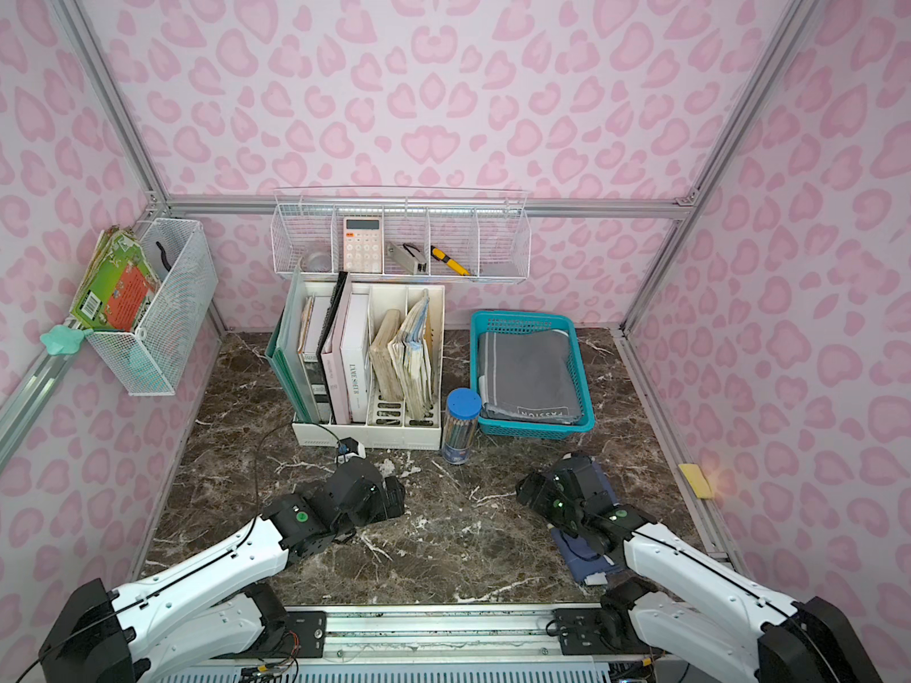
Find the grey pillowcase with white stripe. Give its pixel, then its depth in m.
(524, 375), 1.012 m
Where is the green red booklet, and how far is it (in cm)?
(120, 278), 74.6 cm
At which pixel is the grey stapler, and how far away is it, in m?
(406, 254), 1.011 m
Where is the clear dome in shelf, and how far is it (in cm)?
(320, 262), 99.9 cm
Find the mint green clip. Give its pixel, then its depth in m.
(58, 341), 0.631 m
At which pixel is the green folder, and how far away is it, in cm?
(283, 356), 77.3 cm
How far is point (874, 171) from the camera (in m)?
0.632
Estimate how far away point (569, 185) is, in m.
0.959
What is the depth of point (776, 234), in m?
0.793
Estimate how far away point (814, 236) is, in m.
0.721
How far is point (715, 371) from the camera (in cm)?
94.7
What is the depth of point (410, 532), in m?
0.864
